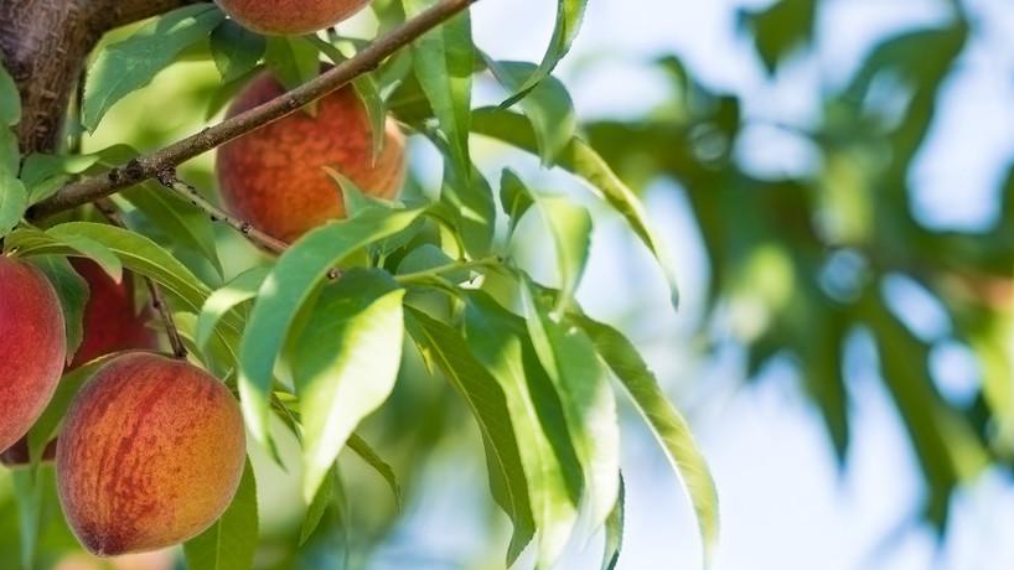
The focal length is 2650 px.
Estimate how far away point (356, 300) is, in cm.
68.9
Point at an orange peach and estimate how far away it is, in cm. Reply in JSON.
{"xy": [148, 455], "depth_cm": 78.8}
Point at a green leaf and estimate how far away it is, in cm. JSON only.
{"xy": [663, 434], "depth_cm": 74.2}
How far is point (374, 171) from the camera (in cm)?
89.3
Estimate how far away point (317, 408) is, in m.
0.658
